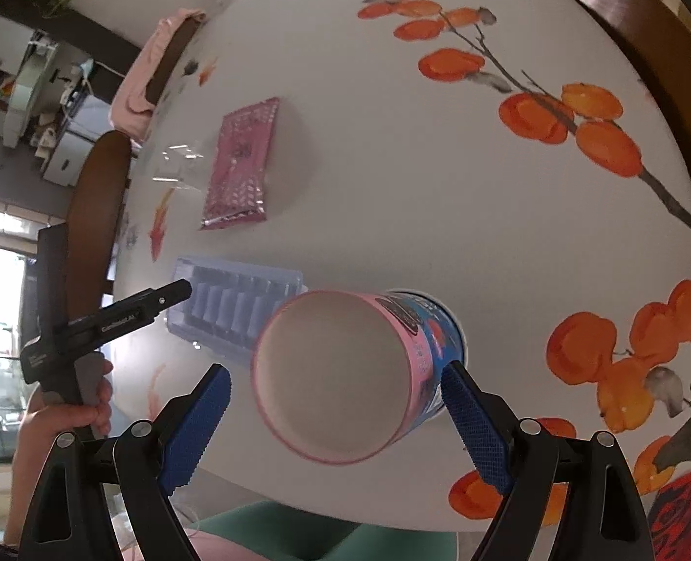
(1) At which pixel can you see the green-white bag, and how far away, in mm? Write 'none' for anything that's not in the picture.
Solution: none
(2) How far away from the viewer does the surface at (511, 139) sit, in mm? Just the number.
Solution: 187
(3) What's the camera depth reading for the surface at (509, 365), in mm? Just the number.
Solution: 167
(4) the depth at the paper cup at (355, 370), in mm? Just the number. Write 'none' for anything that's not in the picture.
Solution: 103
